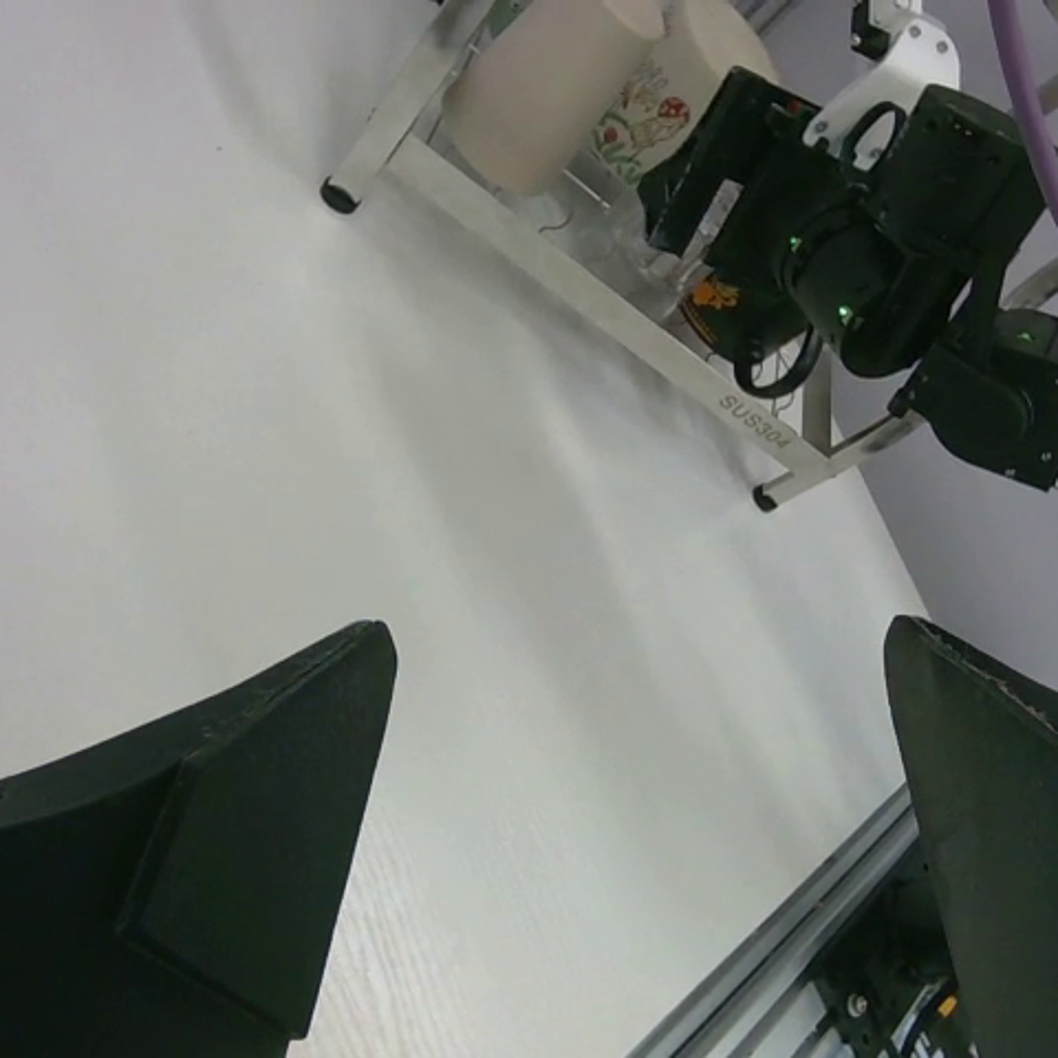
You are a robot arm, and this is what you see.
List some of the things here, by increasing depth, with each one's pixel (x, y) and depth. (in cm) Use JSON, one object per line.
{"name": "metal dish rack", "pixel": [397, 137], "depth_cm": 48.4}
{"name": "beige cup", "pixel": [532, 100], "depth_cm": 50.3}

